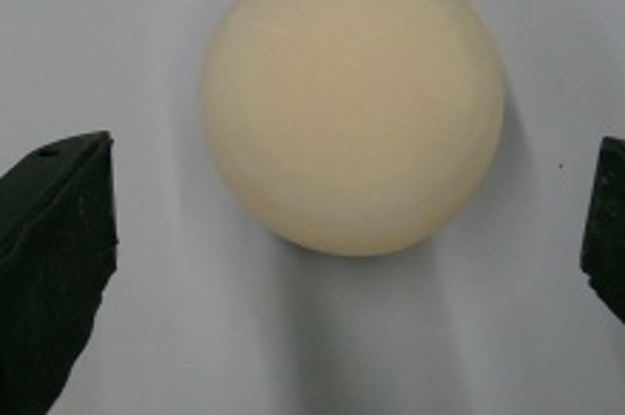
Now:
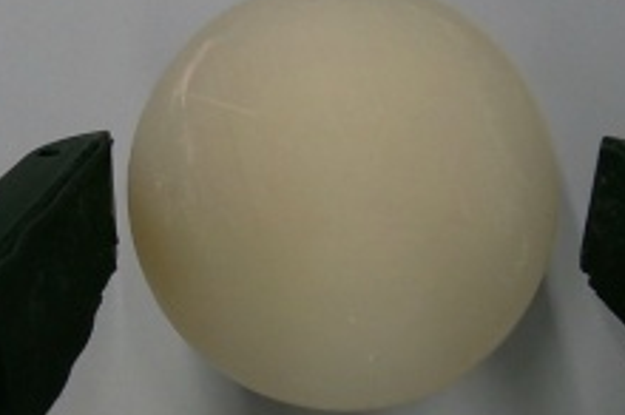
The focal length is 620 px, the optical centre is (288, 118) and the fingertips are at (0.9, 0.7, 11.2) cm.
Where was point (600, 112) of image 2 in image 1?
[558, 86]
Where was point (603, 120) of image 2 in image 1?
[562, 95]
